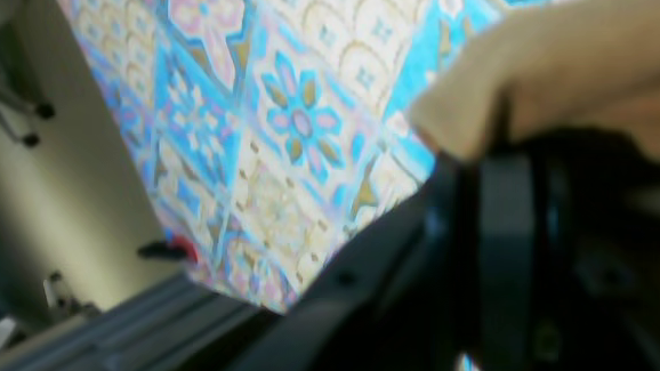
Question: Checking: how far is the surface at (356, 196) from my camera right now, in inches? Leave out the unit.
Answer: 13.9

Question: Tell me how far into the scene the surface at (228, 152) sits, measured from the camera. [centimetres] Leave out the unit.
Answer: 44.4

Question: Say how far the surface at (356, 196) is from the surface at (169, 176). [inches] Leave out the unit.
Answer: 9.0

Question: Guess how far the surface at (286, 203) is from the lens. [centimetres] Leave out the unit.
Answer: 41.5

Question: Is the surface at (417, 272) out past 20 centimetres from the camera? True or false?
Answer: False

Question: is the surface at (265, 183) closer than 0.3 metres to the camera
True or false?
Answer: False

